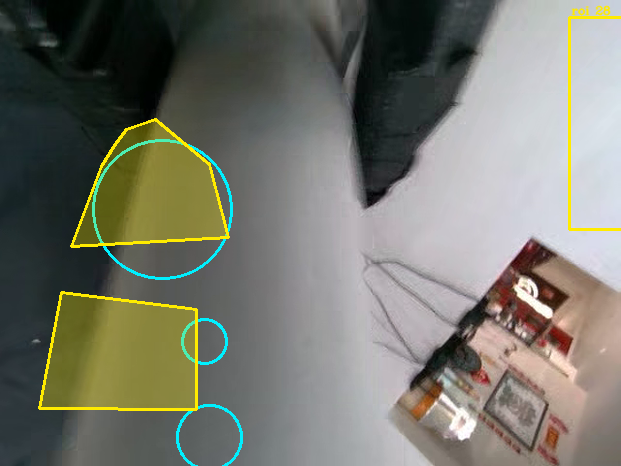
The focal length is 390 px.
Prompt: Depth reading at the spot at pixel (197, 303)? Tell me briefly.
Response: 0.047 m or so.

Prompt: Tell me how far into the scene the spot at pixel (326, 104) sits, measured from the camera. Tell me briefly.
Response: Roughly 0.062 m.

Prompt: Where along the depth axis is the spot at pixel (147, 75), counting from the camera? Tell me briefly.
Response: That's 0.066 m.

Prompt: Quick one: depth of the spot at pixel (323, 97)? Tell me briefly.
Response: 0.063 m.

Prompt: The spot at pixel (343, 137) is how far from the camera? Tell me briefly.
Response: It's about 0.063 m away.

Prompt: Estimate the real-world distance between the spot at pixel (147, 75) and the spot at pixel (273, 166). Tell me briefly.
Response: Approximately 0.032 m.

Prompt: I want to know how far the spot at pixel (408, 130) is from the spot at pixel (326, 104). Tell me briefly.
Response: Estimated: 0.015 m.

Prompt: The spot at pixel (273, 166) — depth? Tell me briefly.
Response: Around 0.053 m.

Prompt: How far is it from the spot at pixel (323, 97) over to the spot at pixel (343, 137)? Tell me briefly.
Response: roughly 0.007 m

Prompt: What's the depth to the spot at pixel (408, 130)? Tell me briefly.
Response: Around 0.067 m.

